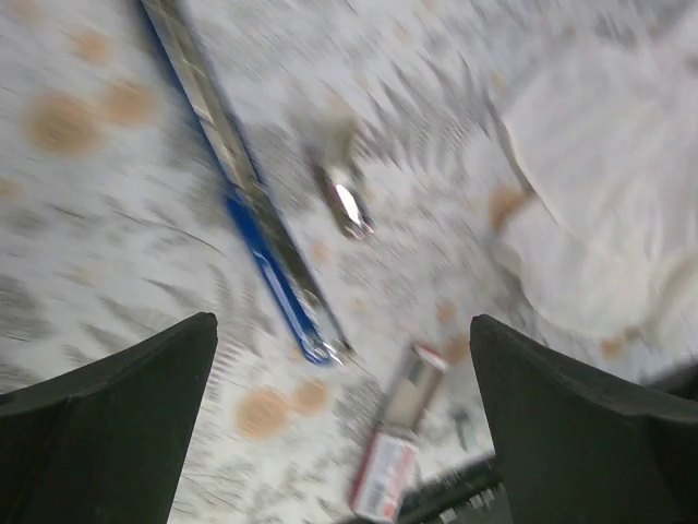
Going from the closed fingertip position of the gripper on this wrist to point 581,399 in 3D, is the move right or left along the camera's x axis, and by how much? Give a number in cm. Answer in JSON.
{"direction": "right", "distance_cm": 4.7}

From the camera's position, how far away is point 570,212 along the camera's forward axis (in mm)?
419

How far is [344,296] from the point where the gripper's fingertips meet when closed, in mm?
199

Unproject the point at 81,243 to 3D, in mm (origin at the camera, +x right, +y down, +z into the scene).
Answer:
(-174, -15, 271)

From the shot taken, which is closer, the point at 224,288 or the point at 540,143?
the point at 224,288

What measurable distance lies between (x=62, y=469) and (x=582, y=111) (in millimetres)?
458

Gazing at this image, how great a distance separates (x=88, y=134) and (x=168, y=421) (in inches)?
9.25

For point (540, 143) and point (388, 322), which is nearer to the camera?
point (388, 322)

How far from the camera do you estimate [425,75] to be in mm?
369

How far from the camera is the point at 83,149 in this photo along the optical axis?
26.8 cm

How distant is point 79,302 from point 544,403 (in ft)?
0.927

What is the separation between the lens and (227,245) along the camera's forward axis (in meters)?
0.308

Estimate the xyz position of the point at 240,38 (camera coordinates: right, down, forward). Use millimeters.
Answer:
(-80, -165, 304)

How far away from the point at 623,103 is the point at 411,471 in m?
0.394

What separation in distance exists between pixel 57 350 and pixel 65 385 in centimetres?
22.9

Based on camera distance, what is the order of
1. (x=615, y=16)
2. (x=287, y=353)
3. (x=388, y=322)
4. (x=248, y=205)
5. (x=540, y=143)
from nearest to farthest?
(x=248, y=205) → (x=287, y=353) → (x=388, y=322) → (x=540, y=143) → (x=615, y=16)

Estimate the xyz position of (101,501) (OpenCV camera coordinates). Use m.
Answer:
(-0.049, 0.046, 0.082)

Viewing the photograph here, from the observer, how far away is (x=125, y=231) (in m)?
0.281

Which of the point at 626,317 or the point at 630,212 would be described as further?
the point at 626,317

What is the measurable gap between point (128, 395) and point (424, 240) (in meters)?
0.312

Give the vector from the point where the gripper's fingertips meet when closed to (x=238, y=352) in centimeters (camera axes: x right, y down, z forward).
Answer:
(-8.0, 4.4, 16.6)

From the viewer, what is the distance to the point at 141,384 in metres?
0.097

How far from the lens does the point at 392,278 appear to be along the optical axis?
36.6 centimetres

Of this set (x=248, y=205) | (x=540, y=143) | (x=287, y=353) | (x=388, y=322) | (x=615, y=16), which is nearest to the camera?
(x=248, y=205)

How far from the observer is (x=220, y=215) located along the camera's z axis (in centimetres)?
30.5

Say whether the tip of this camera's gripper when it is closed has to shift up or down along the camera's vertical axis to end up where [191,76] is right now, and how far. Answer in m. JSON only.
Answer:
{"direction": "up", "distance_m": 0.135}

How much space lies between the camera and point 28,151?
0.257 metres
